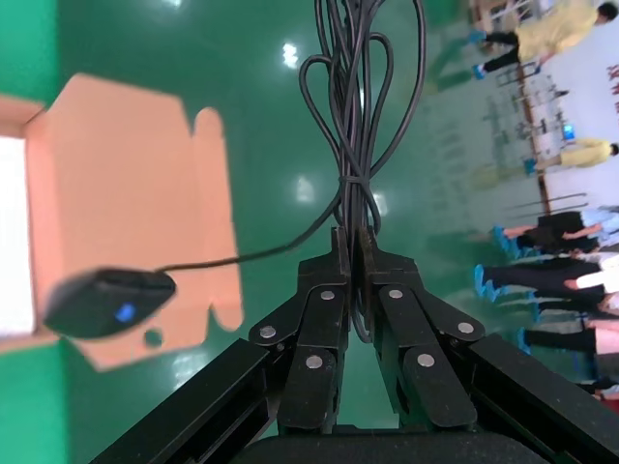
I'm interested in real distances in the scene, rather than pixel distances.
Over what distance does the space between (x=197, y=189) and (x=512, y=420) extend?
0.548 metres

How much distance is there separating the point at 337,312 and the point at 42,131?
0.459 m

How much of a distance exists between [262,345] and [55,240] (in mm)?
431

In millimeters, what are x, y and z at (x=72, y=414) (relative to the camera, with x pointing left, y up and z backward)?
(259, -199, -466)

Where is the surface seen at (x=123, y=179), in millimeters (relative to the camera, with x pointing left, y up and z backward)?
(218, 62, -503)

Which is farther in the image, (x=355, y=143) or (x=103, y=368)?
(x=103, y=368)

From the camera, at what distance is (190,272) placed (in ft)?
1.825

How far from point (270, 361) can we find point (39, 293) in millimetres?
443

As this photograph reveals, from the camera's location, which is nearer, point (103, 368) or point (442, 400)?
point (442, 400)

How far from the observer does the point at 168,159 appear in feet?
1.827

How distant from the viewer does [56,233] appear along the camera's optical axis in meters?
0.446

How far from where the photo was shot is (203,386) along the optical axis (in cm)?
8.5

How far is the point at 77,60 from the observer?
1.732 ft

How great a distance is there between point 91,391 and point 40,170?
25.0 cm

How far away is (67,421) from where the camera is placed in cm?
46.1

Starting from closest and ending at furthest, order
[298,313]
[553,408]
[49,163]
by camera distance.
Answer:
[553,408], [298,313], [49,163]

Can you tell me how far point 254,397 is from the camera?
92 millimetres

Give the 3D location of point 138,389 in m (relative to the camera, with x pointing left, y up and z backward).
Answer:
(0.211, -0.195, -0.528)

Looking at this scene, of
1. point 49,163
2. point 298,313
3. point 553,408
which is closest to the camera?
point 553,408

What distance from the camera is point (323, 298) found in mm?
115

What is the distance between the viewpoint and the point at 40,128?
0.447 metres

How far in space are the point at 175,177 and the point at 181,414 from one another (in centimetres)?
51.8

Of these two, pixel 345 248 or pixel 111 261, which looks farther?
pixel 111 261
